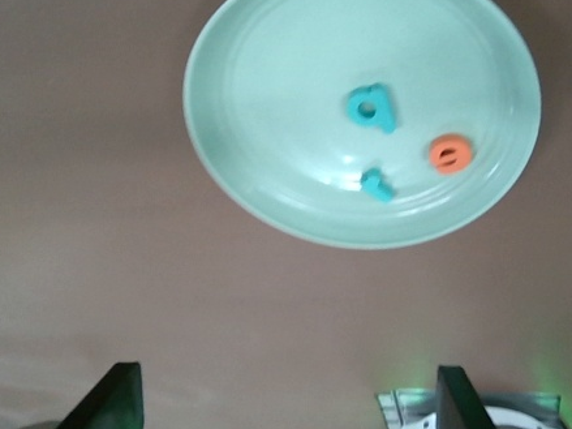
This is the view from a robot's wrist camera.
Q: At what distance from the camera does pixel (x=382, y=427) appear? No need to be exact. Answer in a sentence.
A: Pixel (x=382, y=427) sits 64 centimetres from the camera.
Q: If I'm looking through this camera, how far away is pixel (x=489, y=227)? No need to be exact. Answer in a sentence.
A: Along the camera's viewing axis, pixel (x=489, y=227) is 35 centimetres out.
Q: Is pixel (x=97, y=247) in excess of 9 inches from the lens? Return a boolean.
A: true
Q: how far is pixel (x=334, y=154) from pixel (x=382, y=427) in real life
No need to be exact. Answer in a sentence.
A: Taking depth into account, pixel (x=382, y=427) and pixel (x=334, y=154) are 45 centimetres apart.
